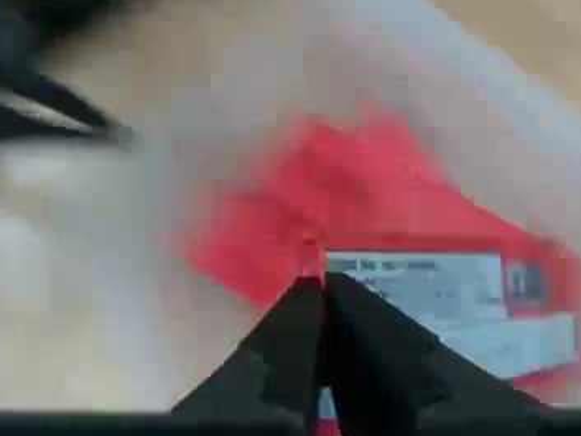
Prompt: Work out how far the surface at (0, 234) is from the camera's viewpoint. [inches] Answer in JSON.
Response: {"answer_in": 18.0}

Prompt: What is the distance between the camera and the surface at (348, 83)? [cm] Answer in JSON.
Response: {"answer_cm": 32.7}

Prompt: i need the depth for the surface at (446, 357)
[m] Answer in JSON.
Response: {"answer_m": 0.071}

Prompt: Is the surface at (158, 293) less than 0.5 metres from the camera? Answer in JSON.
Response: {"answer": true}

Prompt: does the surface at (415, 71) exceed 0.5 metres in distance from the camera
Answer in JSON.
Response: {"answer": false}

